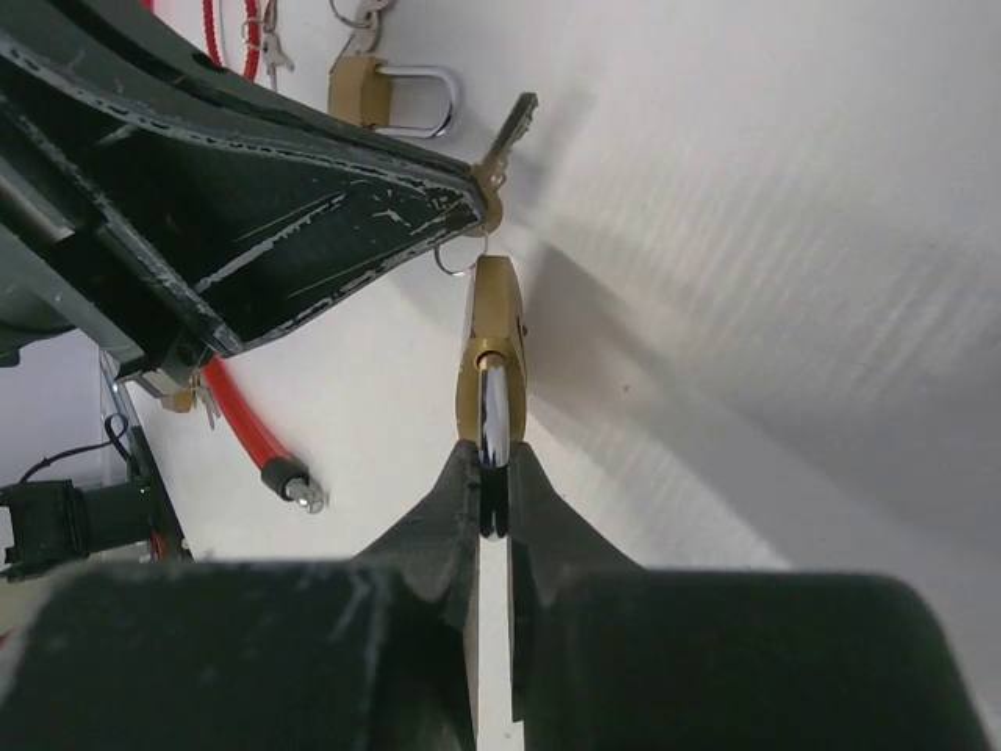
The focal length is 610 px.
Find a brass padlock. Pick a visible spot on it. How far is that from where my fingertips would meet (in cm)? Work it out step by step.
Where the fingertips would meet: at (496, 452), depth ≈ 14.9 cm
Brass padlock: at (491, 390), depth ≈ 13.5 cm
Ahead = object depth - fingertip depth = 13.5 - 14.9 = -1.4 cm
Right of the fingertips ≈ -0.1 cm
Down from the fingertips ≈ -1.5 cm
Straight-line distance = √(ahead² + right² + down²) = √((-1.4)² + (-0.1)² + (-1.5)²) = 2.1 cm
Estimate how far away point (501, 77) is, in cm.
18.5
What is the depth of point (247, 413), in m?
0.379
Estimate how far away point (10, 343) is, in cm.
17.4
